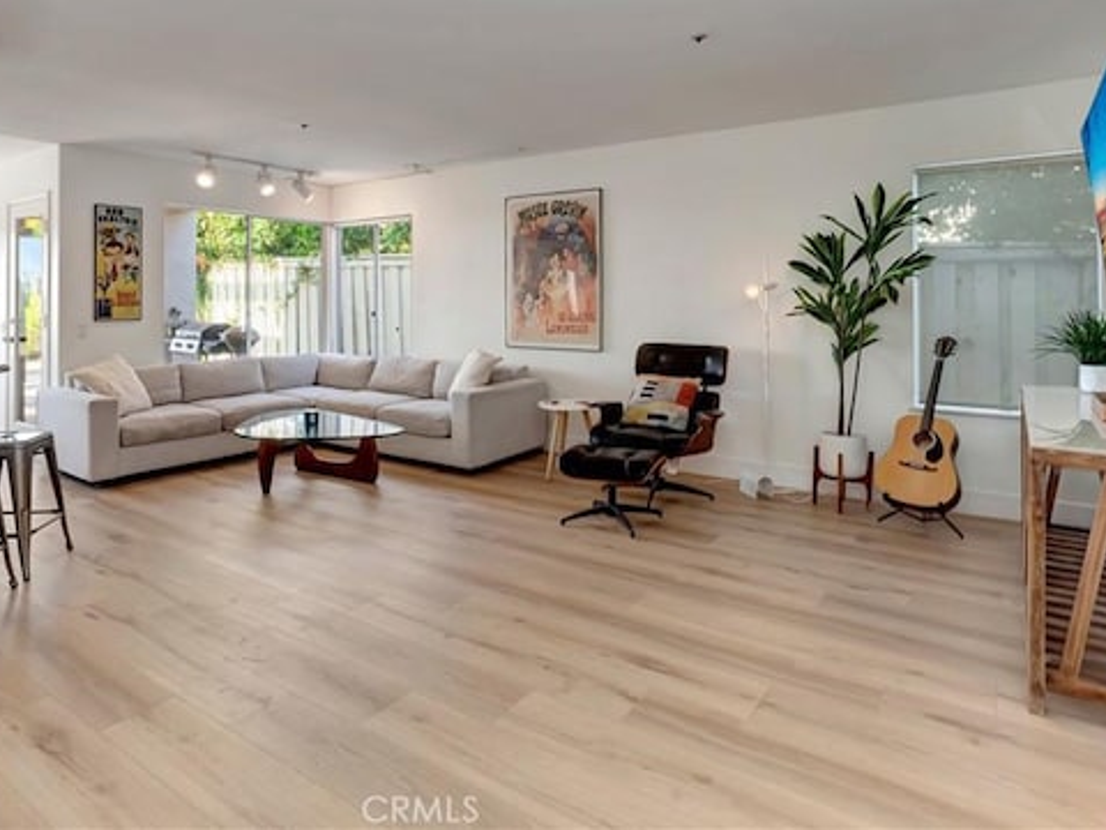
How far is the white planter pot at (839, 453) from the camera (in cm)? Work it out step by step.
Opposite edges: (818, 456), (868, 456)
Real size ≈ 32.3 cm
Size in the image = 868 − 818 = 50 px
Focal length ≈ 710 px
Distance = focal length × real size ÷ size in the image = 710 × 32.3 ÷ 50 = 458.7 cm
